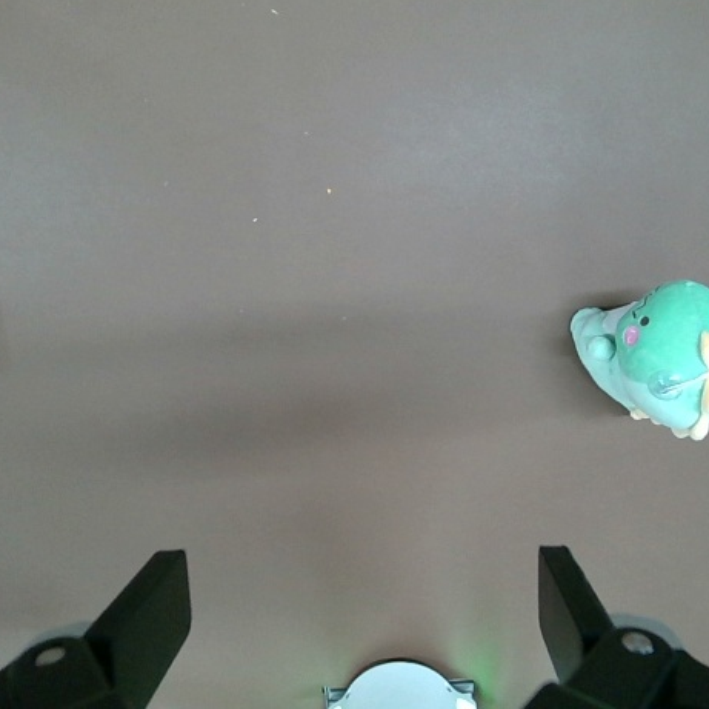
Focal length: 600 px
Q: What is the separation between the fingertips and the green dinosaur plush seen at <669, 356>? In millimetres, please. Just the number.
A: 382
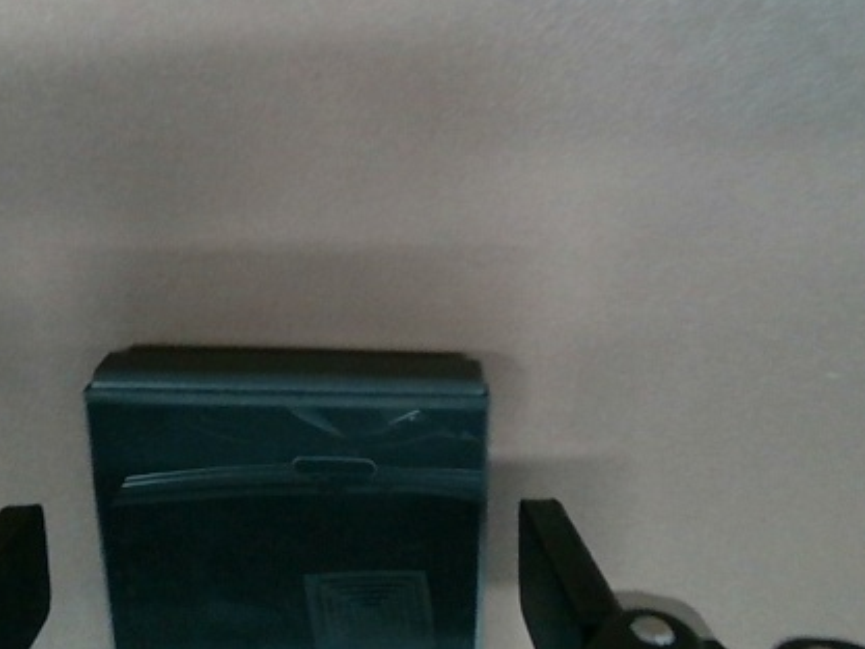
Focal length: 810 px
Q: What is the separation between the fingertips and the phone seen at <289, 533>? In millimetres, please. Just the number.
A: 30
